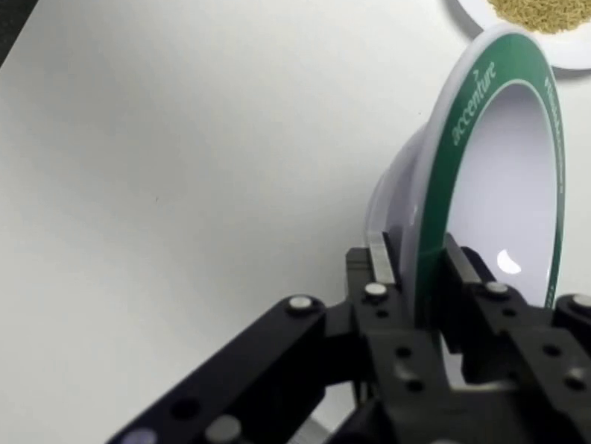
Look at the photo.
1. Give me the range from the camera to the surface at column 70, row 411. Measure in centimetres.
81.6
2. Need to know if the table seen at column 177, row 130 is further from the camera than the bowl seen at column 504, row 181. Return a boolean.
true
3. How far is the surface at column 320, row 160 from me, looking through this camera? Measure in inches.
22.6
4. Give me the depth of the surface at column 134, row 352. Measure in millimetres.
742
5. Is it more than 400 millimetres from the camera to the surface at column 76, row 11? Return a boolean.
true
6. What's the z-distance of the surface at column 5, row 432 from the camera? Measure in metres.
0.864
